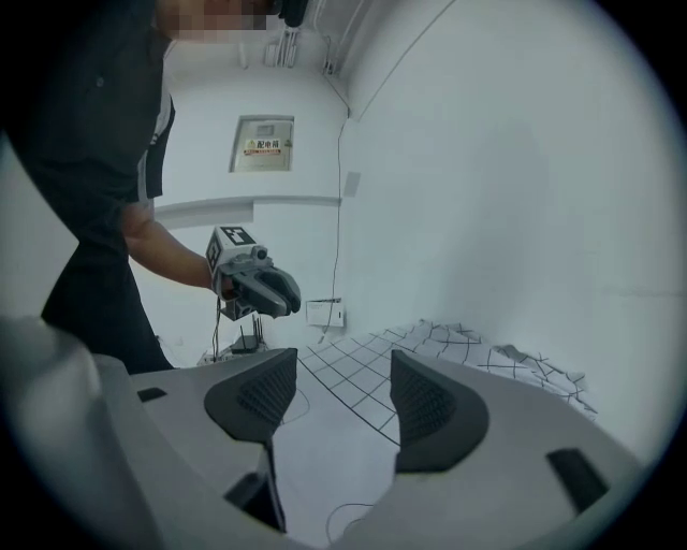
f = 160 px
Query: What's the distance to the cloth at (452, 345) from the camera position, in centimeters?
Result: Approximately 41.8cm.
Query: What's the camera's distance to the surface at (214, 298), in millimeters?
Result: Maybe 1075mm.
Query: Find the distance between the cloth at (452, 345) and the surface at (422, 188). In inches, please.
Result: 23.5in
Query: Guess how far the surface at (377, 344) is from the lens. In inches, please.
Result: The depth is 19.1in.
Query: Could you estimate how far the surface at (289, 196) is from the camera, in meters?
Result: Roughly 1.071m.
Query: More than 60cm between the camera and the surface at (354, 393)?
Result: No.
